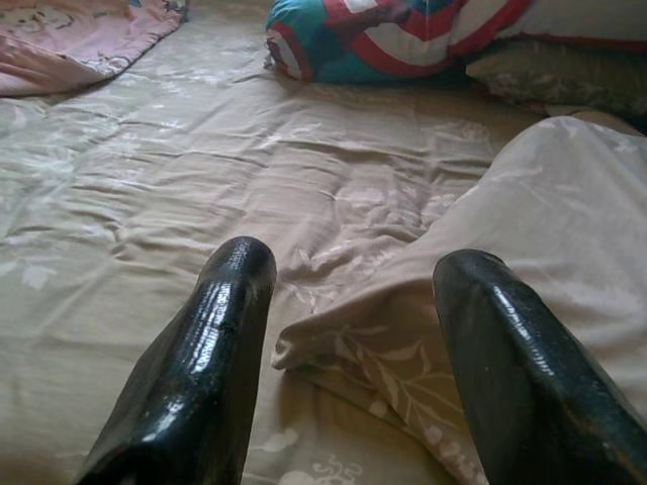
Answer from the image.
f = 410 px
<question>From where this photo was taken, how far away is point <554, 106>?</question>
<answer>The distance between the lens and point <554, 106> is 85.9cm.</answer>
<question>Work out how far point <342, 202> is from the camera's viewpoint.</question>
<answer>The distance between the lens and point <342, 202> is 63.7cm.</answer>
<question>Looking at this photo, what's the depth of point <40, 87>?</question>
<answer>The image puts point <40, 87> at a depth of 79.0cm.</answer>
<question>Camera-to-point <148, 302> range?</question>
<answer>In this image, the depth of point <148, 302> is roughly 45.8cm.</answer>
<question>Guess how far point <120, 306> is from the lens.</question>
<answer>The distance between the lens and point <120, 306> is 45.1cm.</answer>
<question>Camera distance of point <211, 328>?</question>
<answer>From the viewpoint of this photo, point <211, 328> is 6.4cm away.</answer>
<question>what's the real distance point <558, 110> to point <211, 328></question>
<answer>The estimated distance from point <211, 328> to point <558, 110> is 97.5cm.</answer>
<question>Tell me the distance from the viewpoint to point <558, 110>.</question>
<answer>The depth of point <558, 110> is 84.7cm.</answer>
